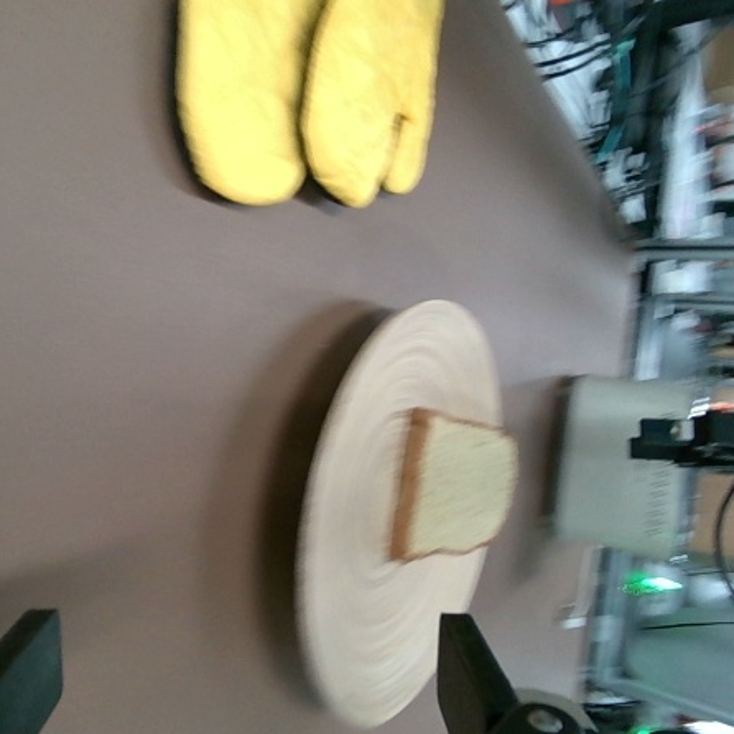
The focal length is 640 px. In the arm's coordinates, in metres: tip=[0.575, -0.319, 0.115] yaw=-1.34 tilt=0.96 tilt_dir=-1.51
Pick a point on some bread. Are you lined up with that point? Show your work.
Bread: pixel (461, 463)
Spot straight below the gripper: (1, 517)
Offset right in the image ≈ 0.362 m
Offset up in the image ≈ -0.084 m (measured in the arm's xy plane; from this camera angle, the point appears above the landing spot)
Image right, in the arm's axes = (cos(yaw), sin(yaw)) = (cos(-1.34), sin(-1.34)) = (0.229, -0.973)
Image up, in the arm's axes = (-sin(yaw), cos(yaw)) = (0.973, 0.229)
Move = offset right · image right + offset up · image up = 0.362 · (0.229, -0.973) + (-0.084) · (0.973, 0.229) = (0.001, -0.371) m
Goal = tip + move = (0.575, -0.319) + (0.001, -0.371) = (0.576, -0.690) m
Distance to move = √(0.001² + (-0.371)²) = 0.371 m
Lined up (within 0.02 m)? 0.371 ≥ 0.02, so no
